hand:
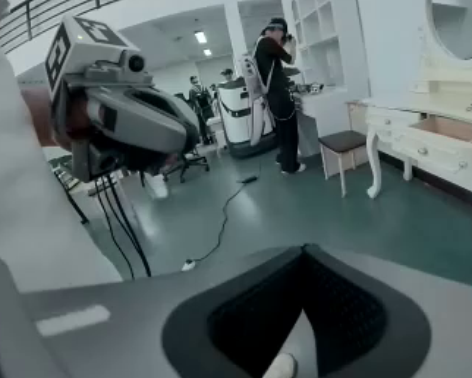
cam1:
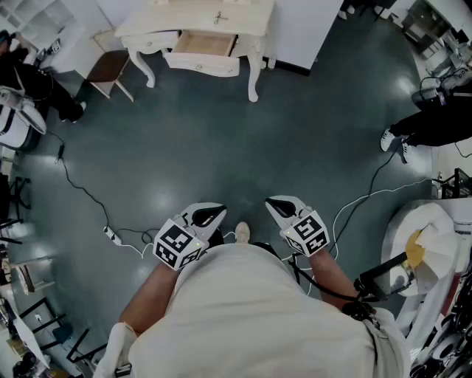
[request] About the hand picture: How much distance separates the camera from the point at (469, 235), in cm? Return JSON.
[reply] {"result_cm": 81}
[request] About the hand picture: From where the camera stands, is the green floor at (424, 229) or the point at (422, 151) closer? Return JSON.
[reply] {"result": "point at (422, 151)"}
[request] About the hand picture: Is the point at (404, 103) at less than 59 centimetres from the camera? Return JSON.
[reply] {"result": false}
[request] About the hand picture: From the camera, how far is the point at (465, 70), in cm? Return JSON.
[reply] {"result_cm": 64}
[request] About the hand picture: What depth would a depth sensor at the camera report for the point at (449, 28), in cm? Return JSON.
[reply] {"result_cm": 64}
